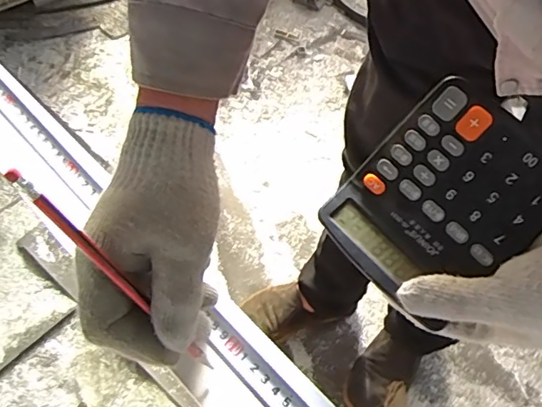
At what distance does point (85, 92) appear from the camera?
1.356m

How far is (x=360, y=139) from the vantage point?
670 mm

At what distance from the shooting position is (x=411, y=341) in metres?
0.949

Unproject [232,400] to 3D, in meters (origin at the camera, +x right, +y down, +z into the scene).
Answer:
(-0.025, 0.127, 0.326)

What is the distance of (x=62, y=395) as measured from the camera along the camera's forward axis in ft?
3.141

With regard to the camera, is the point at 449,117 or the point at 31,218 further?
the point at 31,218

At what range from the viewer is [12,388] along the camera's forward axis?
95.9cm

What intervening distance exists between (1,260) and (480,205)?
104.3cm

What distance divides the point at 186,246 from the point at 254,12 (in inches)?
6.28

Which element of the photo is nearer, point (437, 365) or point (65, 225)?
point (65, 225)

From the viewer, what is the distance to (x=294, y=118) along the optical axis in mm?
1299

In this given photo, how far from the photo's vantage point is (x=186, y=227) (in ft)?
0.945

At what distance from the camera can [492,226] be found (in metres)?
0.333

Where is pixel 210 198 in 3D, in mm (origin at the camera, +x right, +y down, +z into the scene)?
(-36, -3, 303)

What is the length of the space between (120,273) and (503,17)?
0.947ft

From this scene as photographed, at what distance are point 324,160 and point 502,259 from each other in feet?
3.102

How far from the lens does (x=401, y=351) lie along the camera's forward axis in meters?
0.944

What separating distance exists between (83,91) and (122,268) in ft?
3.895

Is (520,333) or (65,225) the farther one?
(520,333)

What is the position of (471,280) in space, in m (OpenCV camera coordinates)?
(0.126, 0.049, 0.313)

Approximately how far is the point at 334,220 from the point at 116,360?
2.470 ft

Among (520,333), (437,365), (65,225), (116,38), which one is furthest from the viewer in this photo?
(116,38)

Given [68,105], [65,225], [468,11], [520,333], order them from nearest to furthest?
1. [65,225]
2. [520,333]
3. [468,11]
4. [68,105]
